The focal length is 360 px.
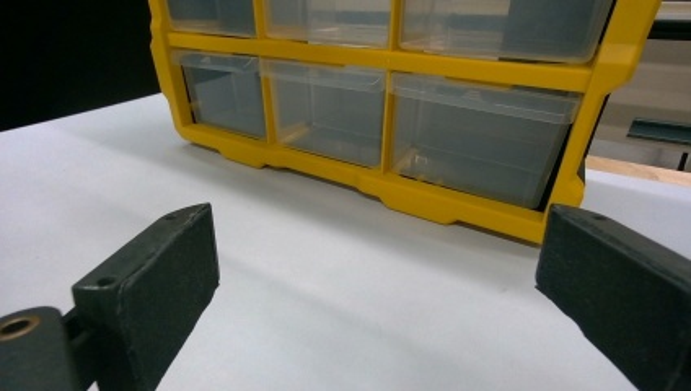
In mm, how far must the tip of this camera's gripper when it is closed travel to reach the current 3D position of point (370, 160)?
189

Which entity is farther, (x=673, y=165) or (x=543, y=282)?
(x=673, y=165)

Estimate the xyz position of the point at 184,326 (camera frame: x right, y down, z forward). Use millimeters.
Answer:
(-35, 28, 76)

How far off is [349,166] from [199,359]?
0.602 feet

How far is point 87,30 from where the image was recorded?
47.28 inches

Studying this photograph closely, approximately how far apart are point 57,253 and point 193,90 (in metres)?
0.206

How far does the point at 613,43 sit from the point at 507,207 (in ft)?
0.367

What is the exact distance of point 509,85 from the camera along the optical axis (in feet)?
0.702

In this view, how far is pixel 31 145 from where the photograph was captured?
0.417m

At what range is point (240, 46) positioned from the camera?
306 millimetres

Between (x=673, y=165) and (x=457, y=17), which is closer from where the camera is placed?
(x=457, y=17)

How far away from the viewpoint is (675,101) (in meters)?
1.101

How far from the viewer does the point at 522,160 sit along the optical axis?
23.6 cm

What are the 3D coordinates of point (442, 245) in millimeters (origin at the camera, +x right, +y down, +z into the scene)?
(68, 35, 249)

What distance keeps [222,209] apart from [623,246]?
0.271 m

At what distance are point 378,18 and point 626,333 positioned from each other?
0.758 ft

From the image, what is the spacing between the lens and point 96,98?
1296 mm

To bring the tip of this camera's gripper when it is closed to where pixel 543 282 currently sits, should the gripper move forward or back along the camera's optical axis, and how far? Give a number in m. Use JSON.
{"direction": "back", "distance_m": 0.021}

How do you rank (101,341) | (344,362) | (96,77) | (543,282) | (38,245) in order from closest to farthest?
1. (101,341)
2. (543,282)
3. (344,362)
4. (38,245)
5. (96,77)

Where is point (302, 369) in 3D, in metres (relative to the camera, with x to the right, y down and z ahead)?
(-0.020, 0.083, 0.169)

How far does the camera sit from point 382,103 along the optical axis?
26.7cm

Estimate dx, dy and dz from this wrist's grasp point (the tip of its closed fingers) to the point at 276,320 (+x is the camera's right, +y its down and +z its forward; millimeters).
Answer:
(-46, 62, 81)

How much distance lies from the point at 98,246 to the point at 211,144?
6.31 inches

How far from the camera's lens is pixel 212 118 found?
1.251ft

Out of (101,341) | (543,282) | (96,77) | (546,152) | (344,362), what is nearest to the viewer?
(101,341)

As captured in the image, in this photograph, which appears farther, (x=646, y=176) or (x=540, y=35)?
(x=646, y=176)

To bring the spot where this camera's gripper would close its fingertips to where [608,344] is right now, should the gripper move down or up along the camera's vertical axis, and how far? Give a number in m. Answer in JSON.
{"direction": "down", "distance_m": 0.025}
